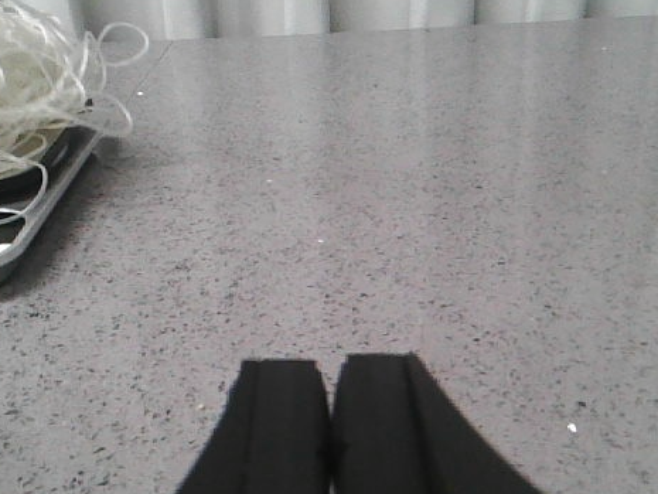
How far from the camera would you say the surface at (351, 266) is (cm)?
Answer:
32.1 cm.
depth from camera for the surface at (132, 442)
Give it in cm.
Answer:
23.0 cm.
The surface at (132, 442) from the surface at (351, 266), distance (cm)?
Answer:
13.0 cm.
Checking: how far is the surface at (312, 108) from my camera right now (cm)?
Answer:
52.9 cm.
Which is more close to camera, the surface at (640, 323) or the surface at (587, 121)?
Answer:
The surface at (640, 323).
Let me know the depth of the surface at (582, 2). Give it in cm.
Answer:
76.8 cm.
